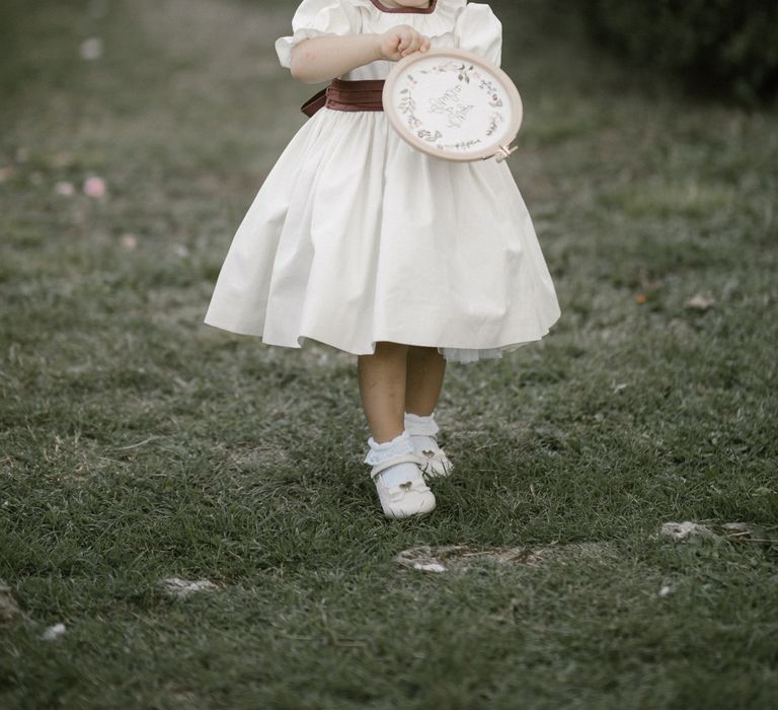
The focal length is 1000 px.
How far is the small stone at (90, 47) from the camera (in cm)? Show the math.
Edge pixels: (91, 37), (91, 61)
Actual size ≈ 22.3 cm
Size in the image = 61 - 37 = 24 px
Distance from the camera = focal length × actual size / size in the image = 1000 × 22.3 / 24 = 929.2 cm
